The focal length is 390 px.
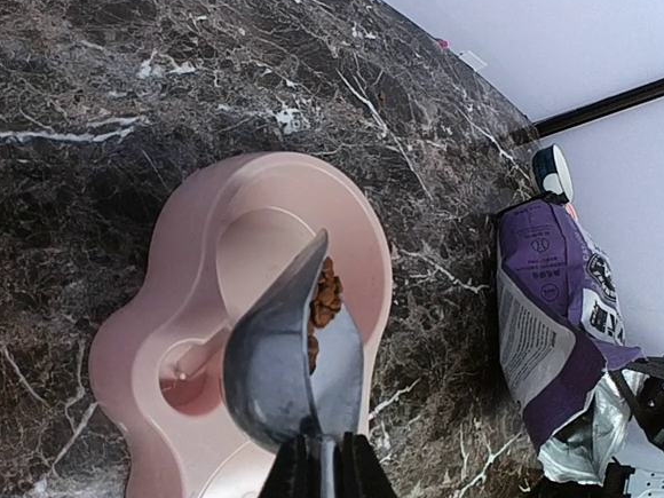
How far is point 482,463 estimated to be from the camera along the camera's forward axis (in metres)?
0.40

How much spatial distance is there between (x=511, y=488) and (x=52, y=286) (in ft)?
1.93

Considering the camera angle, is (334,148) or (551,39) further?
(551,39)

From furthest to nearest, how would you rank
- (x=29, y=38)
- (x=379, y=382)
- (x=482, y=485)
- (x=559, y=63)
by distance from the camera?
(x=559, y=63) > (x=482, y=485) > (x=379, y=382) > (x=29, y=38)

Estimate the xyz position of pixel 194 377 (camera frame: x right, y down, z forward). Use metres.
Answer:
(-0.068, 0.064, 0.179)

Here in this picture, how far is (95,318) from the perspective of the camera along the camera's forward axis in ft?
0.60

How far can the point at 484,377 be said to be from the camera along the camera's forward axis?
1.405ft

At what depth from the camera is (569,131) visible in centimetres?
81.5

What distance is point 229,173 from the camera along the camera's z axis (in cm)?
20.0

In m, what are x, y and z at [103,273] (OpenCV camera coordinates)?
(-0.124, 0.013, 0.189)

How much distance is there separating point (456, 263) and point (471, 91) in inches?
12.29

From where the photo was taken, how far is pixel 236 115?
266 mm

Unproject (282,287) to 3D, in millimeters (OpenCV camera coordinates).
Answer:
(-15, 12, 120)

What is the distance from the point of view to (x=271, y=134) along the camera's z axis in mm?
284

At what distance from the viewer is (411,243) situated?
373 mm

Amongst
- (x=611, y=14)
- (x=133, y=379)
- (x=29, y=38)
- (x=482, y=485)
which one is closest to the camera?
(x=133, y=379)

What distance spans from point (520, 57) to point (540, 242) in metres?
0.41

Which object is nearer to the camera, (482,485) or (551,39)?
(482,485)

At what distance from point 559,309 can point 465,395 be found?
137mm

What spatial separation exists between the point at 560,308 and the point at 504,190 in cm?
26.5

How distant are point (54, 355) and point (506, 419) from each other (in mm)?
508

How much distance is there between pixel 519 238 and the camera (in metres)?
0.44

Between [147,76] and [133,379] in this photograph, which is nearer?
[133,379]
